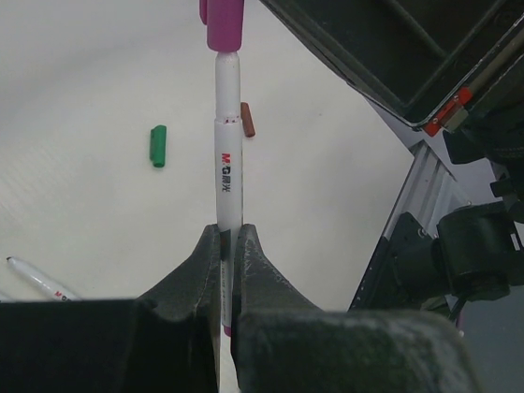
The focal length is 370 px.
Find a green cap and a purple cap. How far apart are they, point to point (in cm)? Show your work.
Green cap: at (158, 144), depth: about 33.8 cm
Purple cap: at (225, 0), depth: about 10.6 cm
Gap across the image: about 8.3 cm
Depth gap = 33.8 - 10.6 = 23.2 cm
Distance = sqrt(gap across the image^2 + depth gap^2) = sqrt(8.3^2 + 23.2^2) = 24.6 cm
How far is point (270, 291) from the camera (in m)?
0.082
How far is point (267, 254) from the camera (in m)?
0.363
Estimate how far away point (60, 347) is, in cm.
3.2
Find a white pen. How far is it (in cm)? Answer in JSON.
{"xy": [227, 168], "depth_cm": 12.7}
